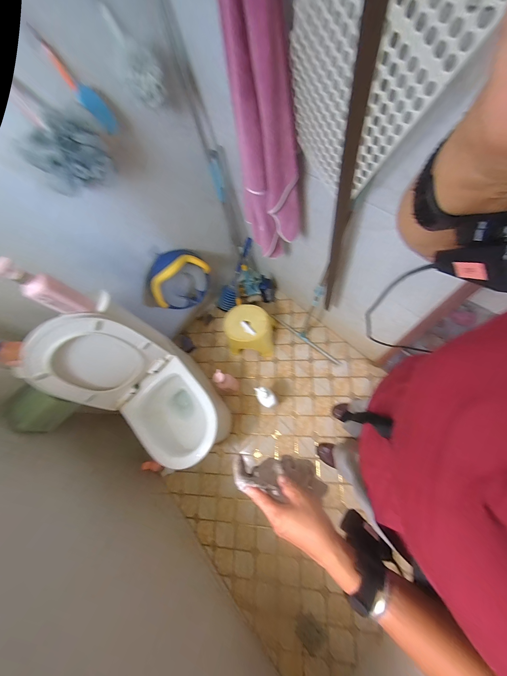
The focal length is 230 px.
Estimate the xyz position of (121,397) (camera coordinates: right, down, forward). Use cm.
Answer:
(-58.2, 26.1, 101.3)

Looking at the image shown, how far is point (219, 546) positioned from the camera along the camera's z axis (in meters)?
1.101

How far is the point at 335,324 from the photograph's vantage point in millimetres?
1375

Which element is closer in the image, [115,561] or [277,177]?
[277,177]

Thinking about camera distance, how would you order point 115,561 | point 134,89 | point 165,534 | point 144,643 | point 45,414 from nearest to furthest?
point 134,89 → point 144,643 → point 115,561 → point 45,414 → point 165,534

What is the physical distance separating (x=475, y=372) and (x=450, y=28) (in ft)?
1.349

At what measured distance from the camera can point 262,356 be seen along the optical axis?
4.604ft

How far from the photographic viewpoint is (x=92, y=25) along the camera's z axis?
1.794 feet

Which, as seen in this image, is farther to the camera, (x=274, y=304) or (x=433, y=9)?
(x=274, y=304)

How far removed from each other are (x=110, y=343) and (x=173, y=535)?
99.0 cm

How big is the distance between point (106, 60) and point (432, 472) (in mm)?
1048

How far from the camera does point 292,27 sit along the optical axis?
40.5 cm

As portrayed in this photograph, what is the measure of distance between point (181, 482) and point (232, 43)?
1569 mm

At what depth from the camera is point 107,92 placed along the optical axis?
61.5cm

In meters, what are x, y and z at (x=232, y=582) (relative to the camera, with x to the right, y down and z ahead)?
(-0.094, 1.100, 1.034)

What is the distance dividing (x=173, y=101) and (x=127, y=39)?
0.147 metres

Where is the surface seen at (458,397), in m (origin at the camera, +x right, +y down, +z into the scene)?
(0.179, 0.052, 0.201)

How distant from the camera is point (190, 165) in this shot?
0.878m

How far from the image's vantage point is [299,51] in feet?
1.392

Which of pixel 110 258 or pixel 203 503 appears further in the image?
pixel 203 503

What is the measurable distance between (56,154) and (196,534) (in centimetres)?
155.6

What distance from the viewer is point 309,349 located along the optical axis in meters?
1.361

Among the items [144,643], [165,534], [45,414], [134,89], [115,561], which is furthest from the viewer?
[165,534]
